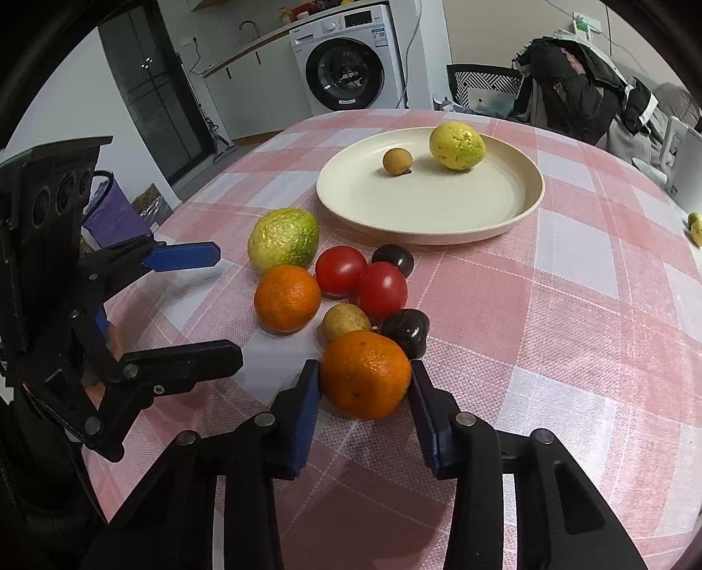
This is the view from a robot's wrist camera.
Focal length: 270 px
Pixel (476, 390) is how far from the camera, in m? about 0.121 metres
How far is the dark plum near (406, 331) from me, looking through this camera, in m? about 0.124 metres
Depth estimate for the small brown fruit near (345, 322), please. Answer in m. about 0.131 metres
